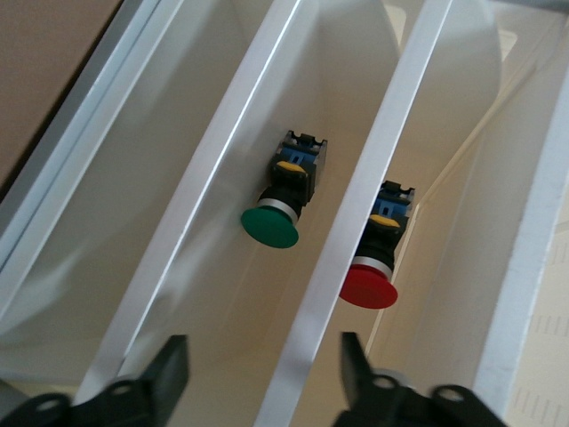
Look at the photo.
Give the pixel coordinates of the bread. I can't spot any bread.
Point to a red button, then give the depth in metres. [372, 271], 0.216 metres
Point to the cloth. No cloth in view, so I can't say.
